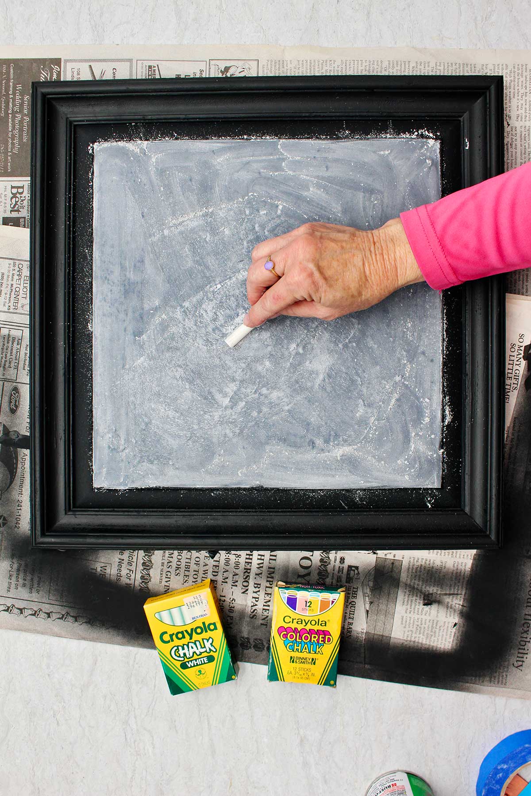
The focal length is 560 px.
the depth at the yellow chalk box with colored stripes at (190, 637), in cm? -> Approximately 50.6 centimetres.
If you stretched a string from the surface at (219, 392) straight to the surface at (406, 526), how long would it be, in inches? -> Approximately 7.7 inches.
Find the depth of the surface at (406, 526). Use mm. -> Approximately 475 millimetres.
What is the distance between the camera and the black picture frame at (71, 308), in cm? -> Approximately 47.5 centimetres.
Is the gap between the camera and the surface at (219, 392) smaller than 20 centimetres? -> No.
